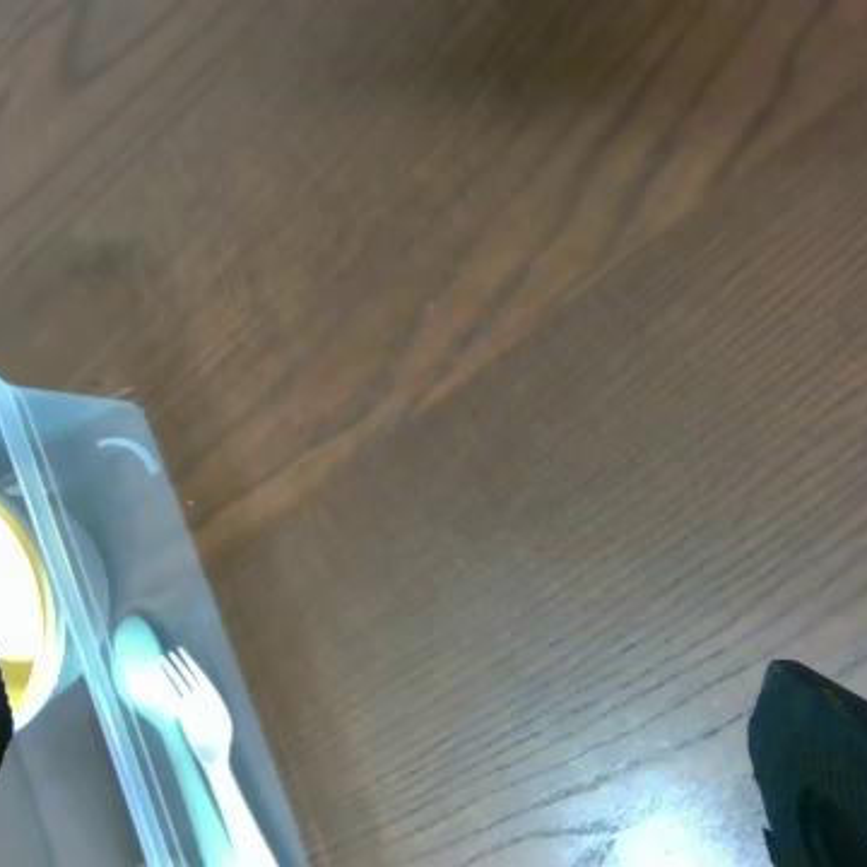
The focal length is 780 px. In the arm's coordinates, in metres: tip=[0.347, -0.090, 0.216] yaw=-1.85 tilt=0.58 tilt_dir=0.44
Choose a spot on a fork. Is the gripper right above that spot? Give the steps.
Fork: pixel (201, 706)
Spot straight below the gripper: (604, 521)
Offset right in the image: about -0.185 m
Offset up in the image: about -0.099 m
Image right, in the arm's axes = (cos(yaw), sin(yaw)) = (cos(-1.85), sin(-1.85)) = (-0.276, -0.961)
Image up, in the arm's axes = (-sin(yaw), cos(yaw)) = (0.961, -0.276)
Move = offset right * image right + offset up * image up = -0.185 * (-0.276, -0.961) + (-0.099) * (0.961, -0.276) = (-0.044, 0.205) m
Goal = tip + move = (0.347, -0.090) + (-0.044, 0.205) = (0.303, 0.115) m
Length of the move = sqrt((-0.044)^2 + 0.205^2) = 0.210 m
Lined up (within 0.02 m)? 0.210 >= 0.02, so no
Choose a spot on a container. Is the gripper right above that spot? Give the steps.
Container: pixel (51, 446)
Spot straight below the gripper: (604, 521)
Offset right in the image: about -0.199 m
Offset up in the image: about 0.027 m
Image right, in the arm's axes = (cos(yaw), sin(yaw)) = (cos(-1.85), sin(-1.85)) = (-0.276, -0.961)
Image up, in the arm's axes = (-sin(yaw), cos(yaw)) = (0.961, -0.276)
Move = offset right * image right + offset up * image up = -0.199 * (-0.276, -0.961) + 0.027 * (0.961, -0.276) = (0.081, 0.184) m
Goal = tip + move = (0.347, -0.090) + (0.081, 0.184) = (0.428, 0.094) m
Length of the move = sqrt(0.081^2 + 0.184^2) = 0.201 m
Lined up (within 0.02 m)? 0.201 >= 0.02, so no
